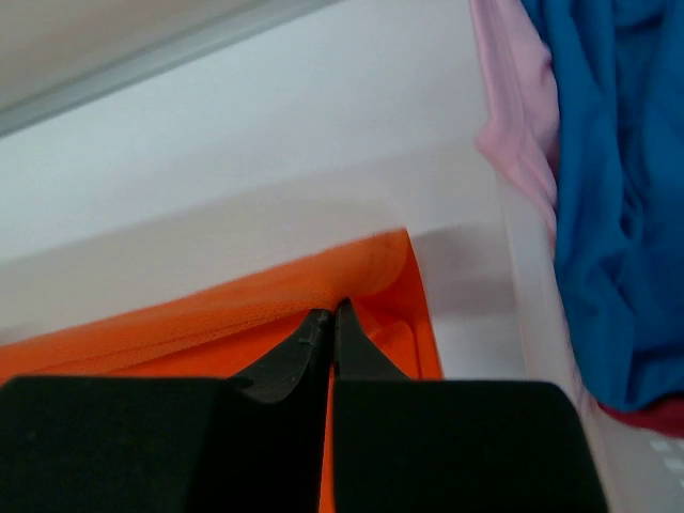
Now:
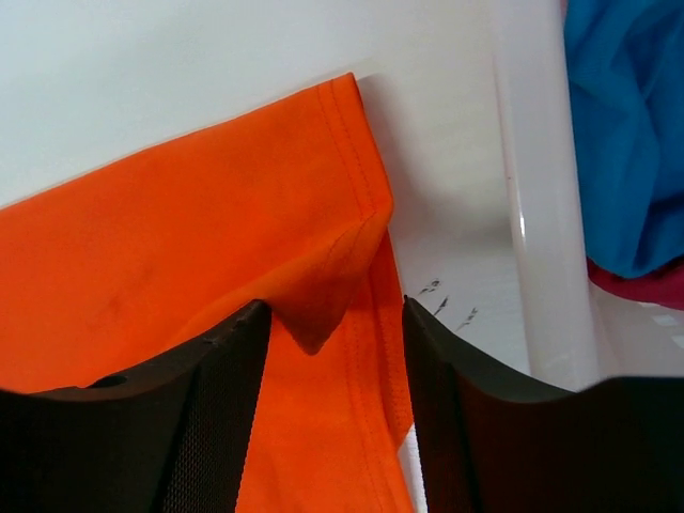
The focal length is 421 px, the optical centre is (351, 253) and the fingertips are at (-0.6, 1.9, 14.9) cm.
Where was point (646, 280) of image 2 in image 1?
[637, 414]
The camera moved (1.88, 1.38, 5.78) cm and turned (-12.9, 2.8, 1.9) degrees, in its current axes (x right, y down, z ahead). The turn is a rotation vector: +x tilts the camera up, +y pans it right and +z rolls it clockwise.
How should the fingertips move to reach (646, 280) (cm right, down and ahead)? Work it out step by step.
Match in image 1: (637, 414)
Lens distortion: small
With the camera's turn undone = (637, 414) rotated by (12.9, -2.8, -1.9) degrees = (597, 301)
Shift in x = 597 - 646 = -49 px
Pixels from centre = 597 - 351 = 246 px
Depth = (focal length * move right - pixels from centre * move ahead) / shift = (421 * 1.88 - 246 * 5.78) / (-49) = (791.48 - 1421.88) / (-49) = -630.4 / (-49) = 12.9 cm
Right of the camera = (x - centre x) * depth / focal length = (646 - 351) * 12.9 / 421 = 9.0 cm
Down from the camera = (y - centre y) * depth / focal length = (280 - 253) * 12.9 / 421 = 0.8 cm
From the fingertips = (right, down, depth) - fingertips = (9.0, 0.8, 12.9) - (-0.6, 1.9, 14.9) = (9.6, -1.1, -2.0) cm
Would the fingertips close on that exact spot? no
